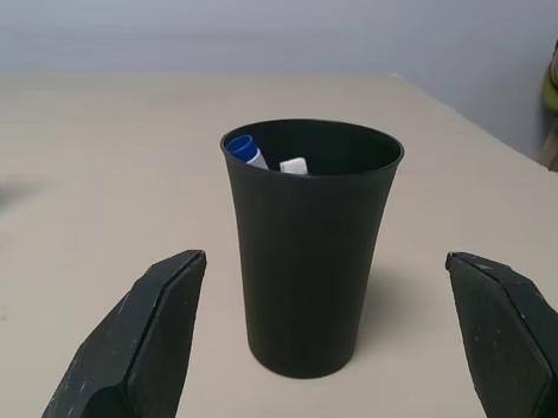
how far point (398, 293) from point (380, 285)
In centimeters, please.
1.3 cm.
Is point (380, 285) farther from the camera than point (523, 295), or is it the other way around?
Point (380, 285).
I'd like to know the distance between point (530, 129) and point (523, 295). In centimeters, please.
168.5 cm.
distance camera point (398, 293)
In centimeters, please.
30.7 cm.
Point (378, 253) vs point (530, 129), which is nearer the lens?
Point (378, 253).
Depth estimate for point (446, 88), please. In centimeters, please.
145.3 cm.
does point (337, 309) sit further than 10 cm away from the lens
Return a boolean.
True
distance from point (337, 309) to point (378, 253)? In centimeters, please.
14.1 cm.
